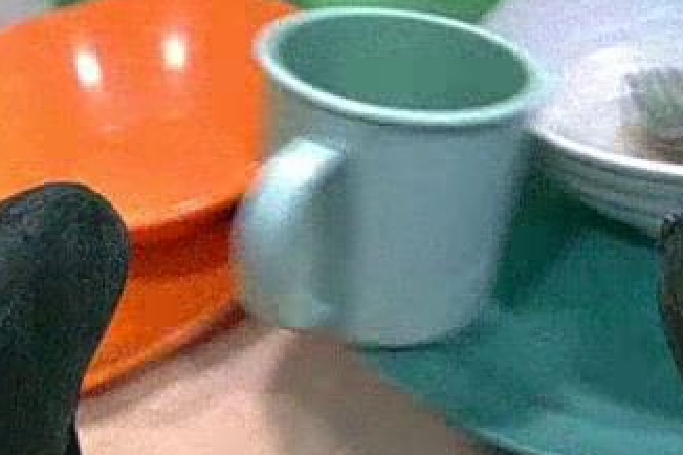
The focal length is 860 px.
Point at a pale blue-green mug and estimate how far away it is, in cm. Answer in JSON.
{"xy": [376, 212], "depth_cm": 21.4}
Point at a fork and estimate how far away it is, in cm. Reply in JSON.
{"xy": [677, 118], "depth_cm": 32.0}
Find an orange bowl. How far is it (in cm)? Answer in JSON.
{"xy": [124, 95], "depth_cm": 40.4}
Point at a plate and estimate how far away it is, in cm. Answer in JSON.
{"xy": [560, 378], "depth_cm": 25.6}
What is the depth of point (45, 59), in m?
0.393
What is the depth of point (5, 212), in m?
0.084
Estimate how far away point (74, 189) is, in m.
0.091
